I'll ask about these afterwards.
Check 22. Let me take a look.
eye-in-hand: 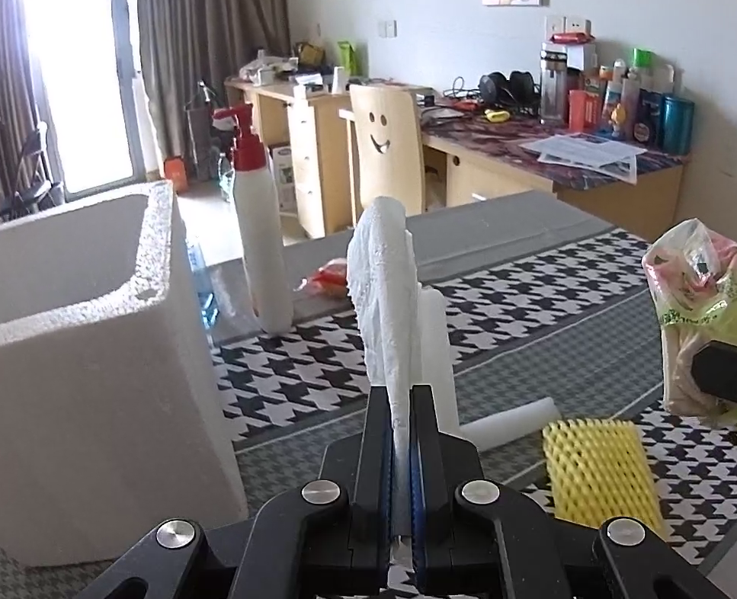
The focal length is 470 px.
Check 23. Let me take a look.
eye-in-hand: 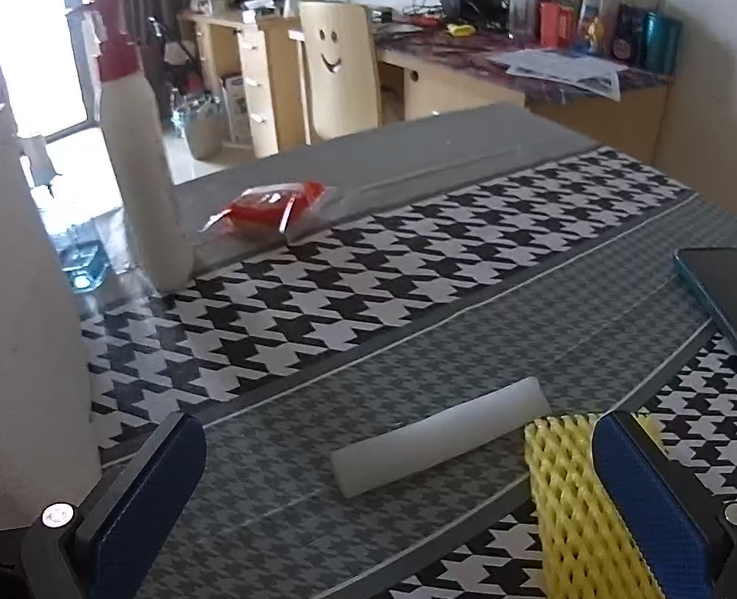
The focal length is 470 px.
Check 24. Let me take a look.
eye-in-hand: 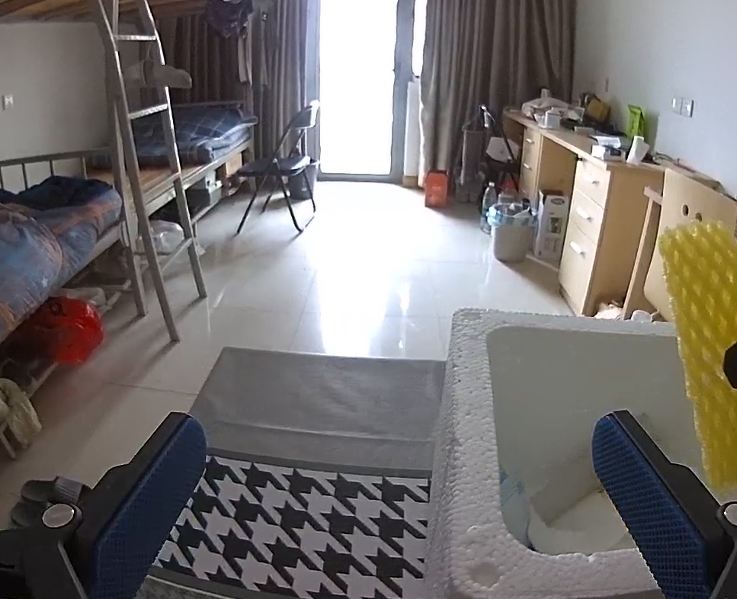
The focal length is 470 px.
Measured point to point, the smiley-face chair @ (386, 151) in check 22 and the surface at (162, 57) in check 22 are 2.8 m apart.
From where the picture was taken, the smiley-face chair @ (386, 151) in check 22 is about 1.3 m away.
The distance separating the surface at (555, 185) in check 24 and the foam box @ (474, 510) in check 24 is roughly 2.6 m.
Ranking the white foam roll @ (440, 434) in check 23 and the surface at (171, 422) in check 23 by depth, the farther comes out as the white foam roll @ (440, 434) in check 23.
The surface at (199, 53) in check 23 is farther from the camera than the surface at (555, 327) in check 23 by 2.2 m.
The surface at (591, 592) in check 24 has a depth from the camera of 0.1 m.
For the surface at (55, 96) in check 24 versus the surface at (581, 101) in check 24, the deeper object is the surface at (581, 101) in check 24.
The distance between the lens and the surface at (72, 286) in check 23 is 0.3 m.
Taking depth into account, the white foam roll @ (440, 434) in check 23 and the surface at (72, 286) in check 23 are 0.3 m apart.
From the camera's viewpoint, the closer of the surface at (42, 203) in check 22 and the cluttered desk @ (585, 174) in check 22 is the cluttered desk @ (585, 174) in check 22.
